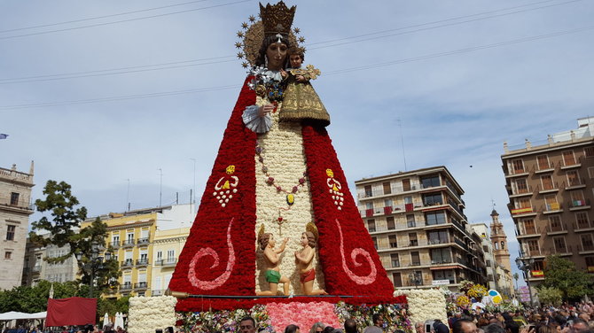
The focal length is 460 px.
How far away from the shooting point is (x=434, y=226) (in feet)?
163

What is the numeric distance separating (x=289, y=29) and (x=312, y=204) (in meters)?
7.42

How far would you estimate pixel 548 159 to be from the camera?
49.9m

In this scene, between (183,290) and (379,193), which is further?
(379,193)

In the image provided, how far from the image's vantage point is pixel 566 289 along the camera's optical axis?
132 feet

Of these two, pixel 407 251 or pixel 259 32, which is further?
pixel 407 251

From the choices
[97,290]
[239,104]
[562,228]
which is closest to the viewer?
[239,104]

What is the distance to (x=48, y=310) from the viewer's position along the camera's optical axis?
54.5 ft

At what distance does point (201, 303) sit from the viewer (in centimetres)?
1394

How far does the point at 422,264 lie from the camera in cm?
4916

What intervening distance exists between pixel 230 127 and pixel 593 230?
4296cm

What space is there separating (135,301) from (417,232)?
41.4 meters

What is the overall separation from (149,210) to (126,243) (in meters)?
9.89

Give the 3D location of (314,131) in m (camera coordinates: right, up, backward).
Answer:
(0.70, 1.41, -18.47)

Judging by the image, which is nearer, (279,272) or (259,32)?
(279,272)

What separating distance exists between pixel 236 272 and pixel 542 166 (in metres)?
45.3

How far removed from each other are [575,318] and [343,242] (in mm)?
11420

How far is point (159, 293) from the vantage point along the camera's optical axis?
143 feet

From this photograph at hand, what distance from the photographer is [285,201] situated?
677 inches

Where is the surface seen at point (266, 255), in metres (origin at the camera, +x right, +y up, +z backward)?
(-1.03, -3.00, -15.45)

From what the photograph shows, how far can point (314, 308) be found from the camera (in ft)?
47.1

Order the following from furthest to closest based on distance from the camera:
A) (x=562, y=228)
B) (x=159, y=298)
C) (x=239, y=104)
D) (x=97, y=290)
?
(x=562, y=228), (x=97, y=290), (x=239, y=104), (x=159, y=298)

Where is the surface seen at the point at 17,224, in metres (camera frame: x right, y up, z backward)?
(-24.63, -5.11, -40.41)
